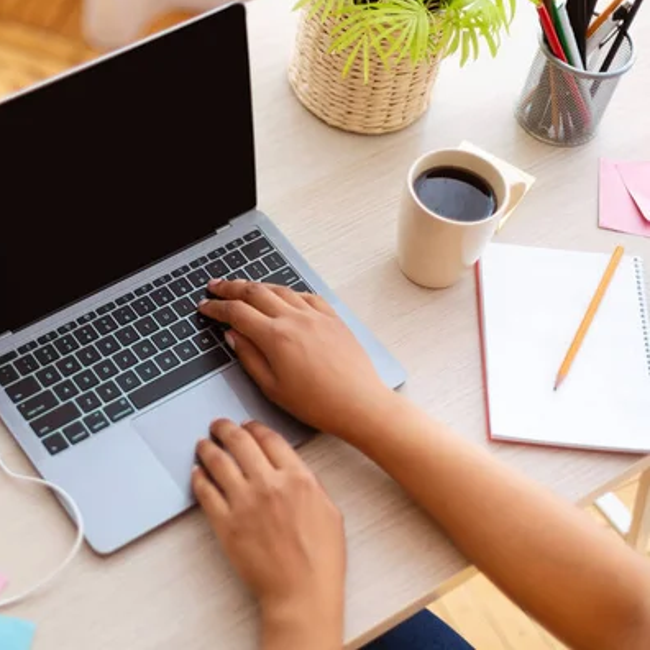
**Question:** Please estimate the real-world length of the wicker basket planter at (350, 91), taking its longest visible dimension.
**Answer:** ~0.13 m.

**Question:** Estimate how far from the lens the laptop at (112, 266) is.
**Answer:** ~1.35 m.

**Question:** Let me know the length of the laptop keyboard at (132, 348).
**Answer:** ~0.26 m.

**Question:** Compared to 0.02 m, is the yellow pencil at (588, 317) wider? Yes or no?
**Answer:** No.

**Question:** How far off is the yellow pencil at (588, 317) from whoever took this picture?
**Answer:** ~1.35 m.

